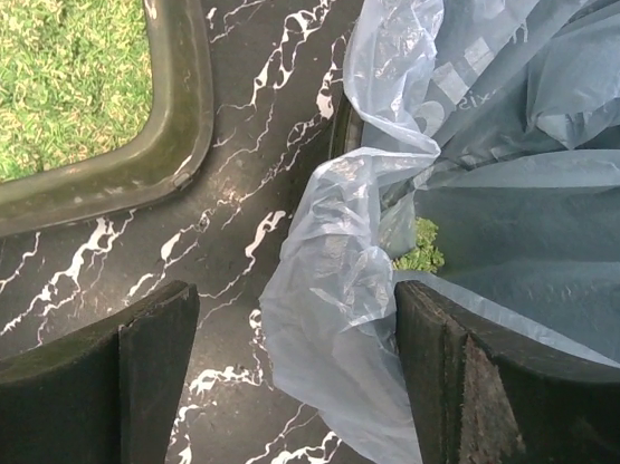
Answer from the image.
I need to know: is the surface at <152, 193> over 17 centimetres from the camera? Write 1 for yes and 0 for no.
1
In terms of distance to the camera, which is greater: the surface at <216, 313> or the surface at <531, 308>?
The surface at <216, 313>, it's more distant.
From the camera's viewpoint, is the surface at <479, 17> closer in than the surface at <461, 368>? Write 1 for yes and 0 for no.
0
I'd like the distance from the camera to the surface at <487, 107>.
Depth: 29.4 centimetres.
Distance between the surface at <479, 17> and the surface at <216, 313> please
They're about 31.4 centimetres apart.
Along the viewing direction, how far away is the surface at <122, 434>?
The camera is 9.9 centimetres from the surface at <122, 434>.
how far apart the surface at <152, 193> and the surface at <122, 434>
Close to 24.4 centimetres.
